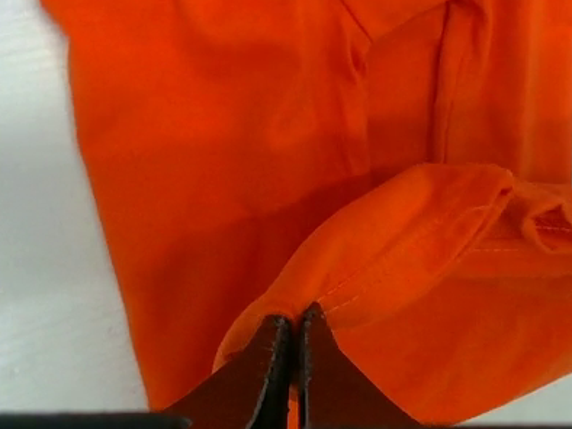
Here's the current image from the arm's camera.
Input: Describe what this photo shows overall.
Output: A piece of bright fabric lies on a pale surface, with folds and a few seams visible. Dark gripper fingers reach in from the bottom edge and meet at a raised fold of the fabric.
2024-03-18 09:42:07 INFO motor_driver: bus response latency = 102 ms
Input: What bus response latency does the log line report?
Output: The log line reports a latency of 102 ms.
Input: The orange t-shirt at <228, 71> — depth? Use cm.
Output: 21.1 cm
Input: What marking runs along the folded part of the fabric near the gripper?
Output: A thin line of stitching
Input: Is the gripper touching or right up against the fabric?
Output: Yes, the gripper's tips are at a fold of the fabric.
Input: Estimate depth: the spot at pixel <147, 129>. Use cm.
Output: 20.8 cm
Input: What is the direct line distance between the orange t-shirt at <228, 71> and the spot at pixel <183, 218>? Use cm.
Output: 5.7 cm
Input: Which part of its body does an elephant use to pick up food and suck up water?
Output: Its trunk
Input: How far apart, point to point, are the spot at pixel <145, 71> and the spot at pixel <147, 129>? Use cm.
Output: 2.0 cm
